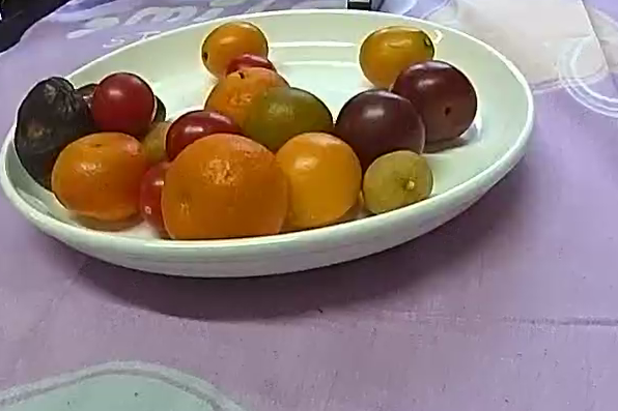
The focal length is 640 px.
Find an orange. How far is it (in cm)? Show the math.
Location: (227, 188)
Edge pixels: (165, 188), (287, 183)
Apparent size = √((287 - 165)² + (188 - 183)²) = 122 px
Real size ≈ 4.2 cm
Depth = focal length × real size / apparent size = 640 × 4.2 / 122 = 22.0 cm
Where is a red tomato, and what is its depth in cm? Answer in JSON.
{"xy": [123, 104], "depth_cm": 26.8}
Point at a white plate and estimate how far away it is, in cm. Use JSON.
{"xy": [313, 43], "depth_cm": 37.6}
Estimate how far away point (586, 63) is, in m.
0.346
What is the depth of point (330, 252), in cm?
21.1
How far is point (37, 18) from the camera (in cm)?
56.2
